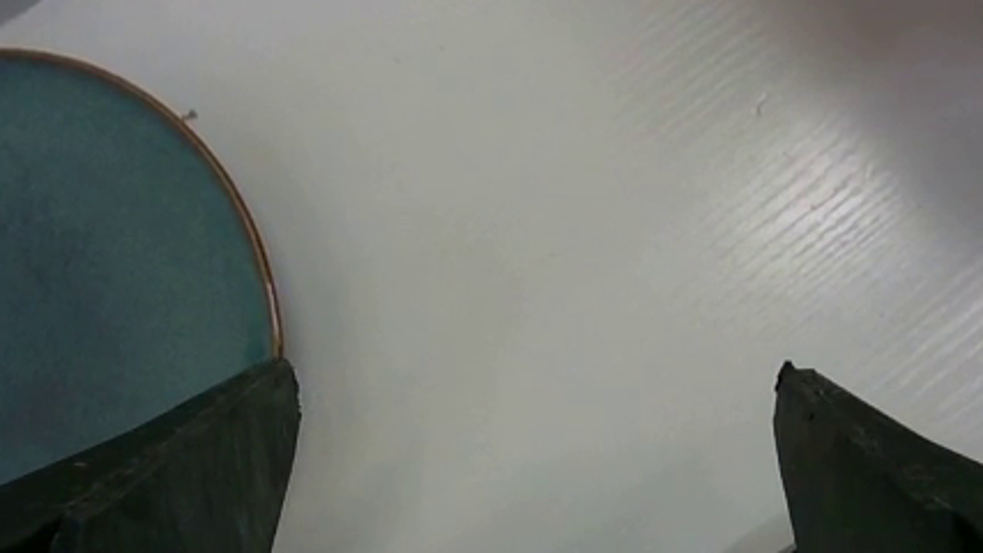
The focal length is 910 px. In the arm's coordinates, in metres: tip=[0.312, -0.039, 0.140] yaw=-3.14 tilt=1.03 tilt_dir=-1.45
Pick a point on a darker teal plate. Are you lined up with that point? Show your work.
Darker teal plate: at (51, 275)
Spot straight below the gripper: (631, 401)
Gap right in the picture ~ -0.193 m
Gap up in the picture ~ 0.043 m
Picture right, in the arm's axes = (cos(yaw), sin(yaw)) = (cos(-3.14), sin(-3.14)) = (-1.000, -0.002)
Picture up, in the arm's axes = (-sin(yaw), cos(yaw)) = (0.002, -1.000)
Move = gap right * picture right + gap up * picture up = -0.193 * (-1.000, -0.002) + 0.043 * (0.002, -1.000) = (0.193, -0.043) m
Goal = tip + move = (0.312, -0.039) + (0.193, -0.043) = (0.505, -0.082) m
Length of the move = sqrt(0.193**2 + (-0.043)**2) = 0.198 m
Lined up (within 0.02 m)? 0.198 >= 0.02, so no
